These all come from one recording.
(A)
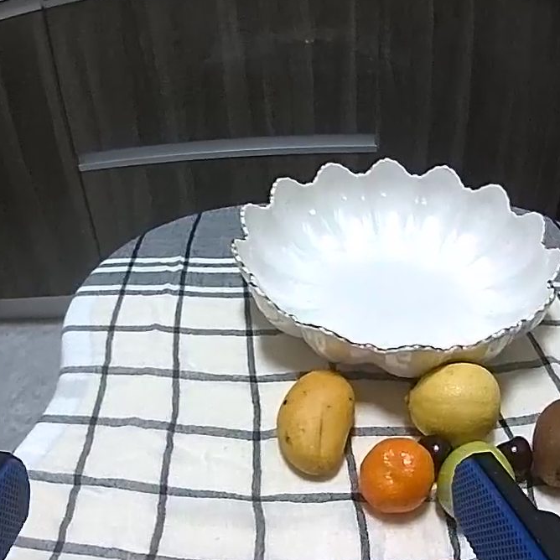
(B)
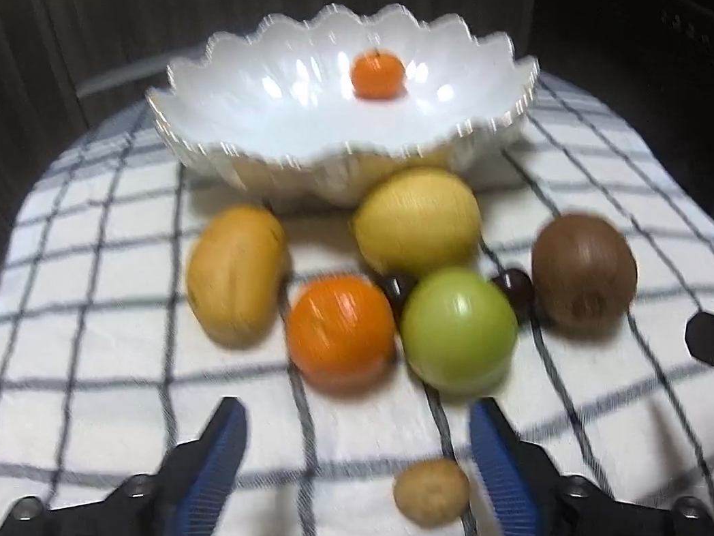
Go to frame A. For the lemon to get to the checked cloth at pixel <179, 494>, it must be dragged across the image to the left.
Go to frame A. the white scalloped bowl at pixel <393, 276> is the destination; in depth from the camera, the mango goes farther
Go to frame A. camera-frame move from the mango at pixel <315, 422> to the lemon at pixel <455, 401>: 8.7 cm right, 1.4 cm up and 1.8 cm back
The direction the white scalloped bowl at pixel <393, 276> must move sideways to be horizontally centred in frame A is left.
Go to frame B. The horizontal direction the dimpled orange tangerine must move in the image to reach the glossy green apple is right.
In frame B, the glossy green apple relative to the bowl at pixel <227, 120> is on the right.
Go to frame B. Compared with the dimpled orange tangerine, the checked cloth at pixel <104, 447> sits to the left in the photo.
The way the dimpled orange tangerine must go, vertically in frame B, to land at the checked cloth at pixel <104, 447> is down.
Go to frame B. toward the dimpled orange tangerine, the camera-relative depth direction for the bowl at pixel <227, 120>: closer
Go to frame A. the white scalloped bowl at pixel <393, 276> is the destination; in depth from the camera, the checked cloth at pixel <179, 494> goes farther
